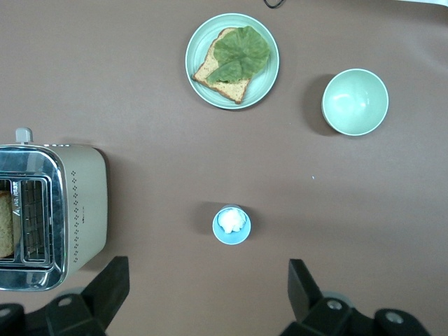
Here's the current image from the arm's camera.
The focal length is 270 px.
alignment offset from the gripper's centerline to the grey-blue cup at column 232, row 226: Right by 2.2 centimeters, down by 9.5 centimeters
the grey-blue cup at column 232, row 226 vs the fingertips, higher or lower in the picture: Higher
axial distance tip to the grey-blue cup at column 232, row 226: 41.8 centimeters
